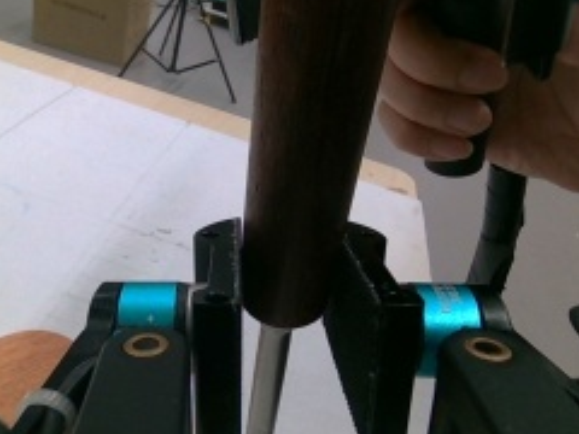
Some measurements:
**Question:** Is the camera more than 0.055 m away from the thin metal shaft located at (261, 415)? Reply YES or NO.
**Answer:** YES.

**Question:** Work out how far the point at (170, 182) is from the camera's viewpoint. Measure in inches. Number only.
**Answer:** 17.0

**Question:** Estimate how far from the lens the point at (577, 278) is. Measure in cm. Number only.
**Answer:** 187.4

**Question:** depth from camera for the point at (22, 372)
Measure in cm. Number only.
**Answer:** 23.8

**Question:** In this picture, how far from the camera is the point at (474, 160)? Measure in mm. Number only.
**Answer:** 228

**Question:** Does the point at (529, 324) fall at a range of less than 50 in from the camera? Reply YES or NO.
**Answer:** NO.

